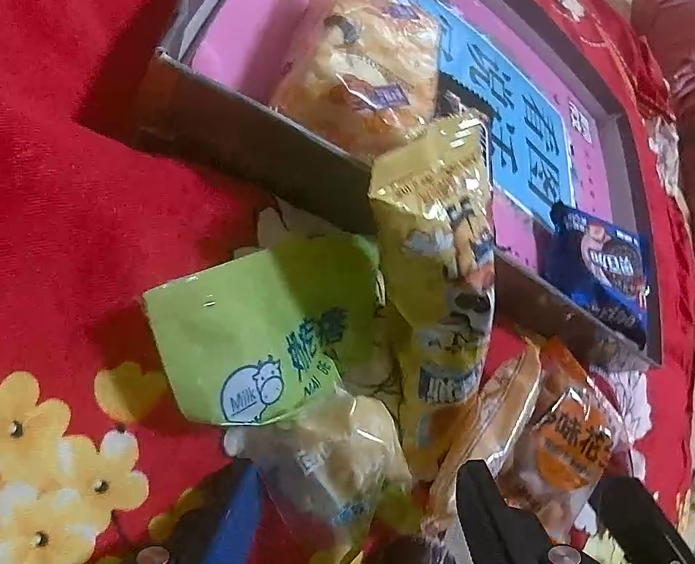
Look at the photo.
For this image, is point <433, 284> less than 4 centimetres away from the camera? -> No.
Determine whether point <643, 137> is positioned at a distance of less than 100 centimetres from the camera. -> Yes.
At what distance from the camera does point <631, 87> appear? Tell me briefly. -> From the viewpoint of this photo, point <631, 87> is 45 centimetres away.
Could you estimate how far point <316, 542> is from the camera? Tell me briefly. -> The camera is separated from point <316, 542> by 11 centimetres.
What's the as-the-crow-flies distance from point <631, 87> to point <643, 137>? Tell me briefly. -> In the real scene, point <631, 87> and point <643, 137> are separated by 8 centimetres, point to point.
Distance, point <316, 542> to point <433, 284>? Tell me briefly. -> Taking depth into account, point <316, 542> and point <433, 284> are 8 centimetres apart.
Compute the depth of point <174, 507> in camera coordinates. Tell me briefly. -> Along the camera's viewing axis, point <174, 507> is 9 centimetres out.
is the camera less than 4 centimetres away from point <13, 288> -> No.
